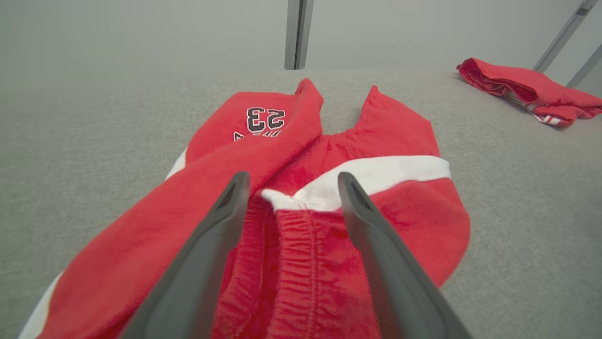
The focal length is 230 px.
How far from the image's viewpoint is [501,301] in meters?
0.140

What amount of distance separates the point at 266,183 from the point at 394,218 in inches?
3.29

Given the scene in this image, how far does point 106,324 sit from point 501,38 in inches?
45.07

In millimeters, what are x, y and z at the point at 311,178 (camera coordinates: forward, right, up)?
(163, 8, -10)

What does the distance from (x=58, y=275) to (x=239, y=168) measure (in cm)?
11.9

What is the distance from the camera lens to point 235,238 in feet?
0.271

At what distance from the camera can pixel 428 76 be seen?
1.260ft

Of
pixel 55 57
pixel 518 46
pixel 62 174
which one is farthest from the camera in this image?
pixel 518 46

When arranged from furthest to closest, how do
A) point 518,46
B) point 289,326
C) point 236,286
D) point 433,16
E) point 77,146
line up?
point 518,46
point 433,16
point 77,146
point 236,286
point 289,326

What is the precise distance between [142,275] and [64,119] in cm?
22.4

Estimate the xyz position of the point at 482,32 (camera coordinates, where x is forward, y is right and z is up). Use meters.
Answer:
(0.726, 0.599, 0.432)

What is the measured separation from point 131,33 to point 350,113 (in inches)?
20.95

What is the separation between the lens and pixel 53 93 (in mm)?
261

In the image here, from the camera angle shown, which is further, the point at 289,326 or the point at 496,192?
the point at 496,192

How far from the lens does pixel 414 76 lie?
37.7 cm

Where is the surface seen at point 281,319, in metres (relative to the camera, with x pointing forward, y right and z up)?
(0.085, -0.007, -0.059)

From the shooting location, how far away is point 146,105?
249 mm

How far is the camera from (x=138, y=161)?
0.609 feet

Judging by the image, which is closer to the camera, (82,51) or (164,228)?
(164,228)

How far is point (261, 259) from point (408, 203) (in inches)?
3.56

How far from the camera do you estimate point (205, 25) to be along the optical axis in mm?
515

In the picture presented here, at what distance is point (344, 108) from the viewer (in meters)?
0.268

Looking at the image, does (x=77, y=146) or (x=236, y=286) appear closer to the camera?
(x=236, y=286)
